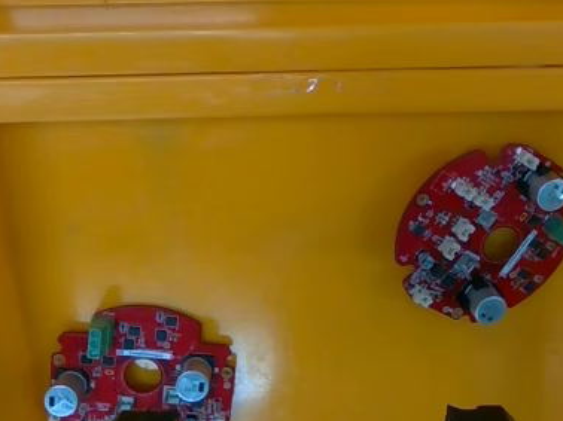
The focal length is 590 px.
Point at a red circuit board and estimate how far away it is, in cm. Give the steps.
Position in the image: (167, 338)
Edges: (52, 377), (233, 386)
Apparent size = sqrt((233 - 52)^2 + (386 - 377)^2) = 181 px
Real size: about 9.1 cm
Distance from the camera = focal length * real size / apparent size = 590 * 9.1 / 181 = 29.7 cm
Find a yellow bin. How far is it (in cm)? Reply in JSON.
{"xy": [249, 87], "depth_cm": 19.8}
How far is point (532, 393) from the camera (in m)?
0.318
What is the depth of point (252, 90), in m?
0.199
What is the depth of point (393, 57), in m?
0.197
